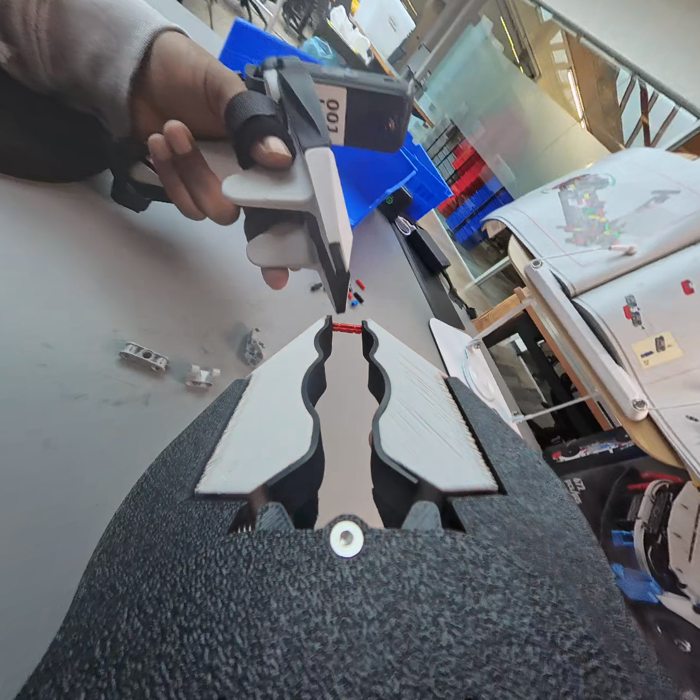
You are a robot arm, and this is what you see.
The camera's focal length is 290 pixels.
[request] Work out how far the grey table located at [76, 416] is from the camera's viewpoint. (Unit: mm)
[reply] 139 mm
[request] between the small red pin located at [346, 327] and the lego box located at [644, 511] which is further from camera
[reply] the lego box
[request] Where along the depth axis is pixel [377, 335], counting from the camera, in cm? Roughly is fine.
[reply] 12 cm
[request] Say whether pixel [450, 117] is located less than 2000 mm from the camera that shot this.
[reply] no
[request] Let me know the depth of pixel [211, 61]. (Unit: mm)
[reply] 170 mm
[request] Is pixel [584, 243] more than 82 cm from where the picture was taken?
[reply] no
